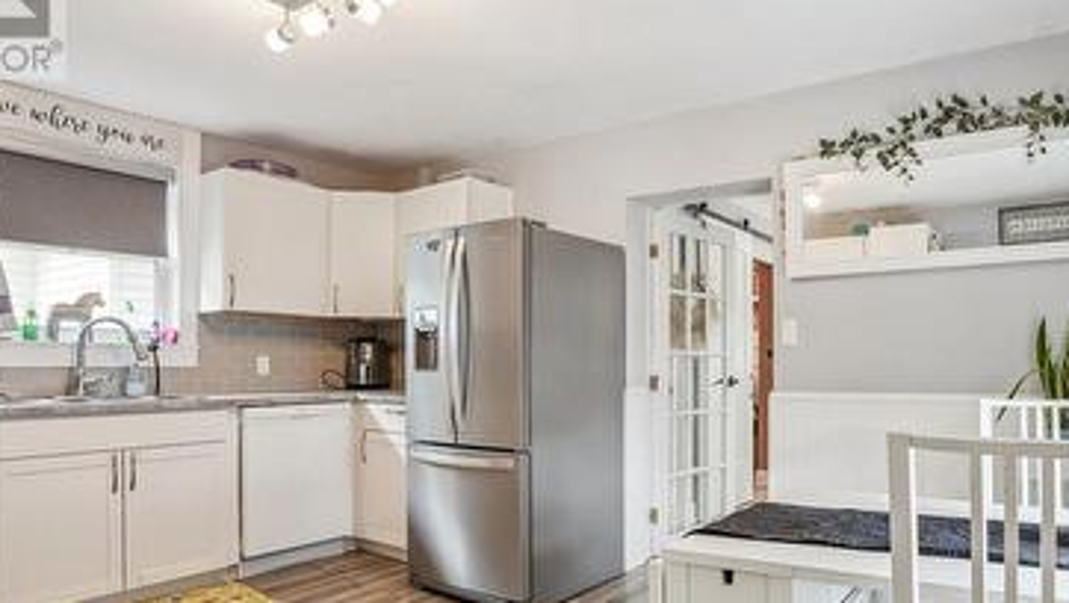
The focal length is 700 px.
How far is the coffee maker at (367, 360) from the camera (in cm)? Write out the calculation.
Edge pixels: (367, 336), (367, 390)
Physical size ≈ 34.9 cm
Apparent size = 390 − 336 = 54 px
Distance = focal length × physical size / apparent size = 700 × 34.9 / 54 = 452.4 cm
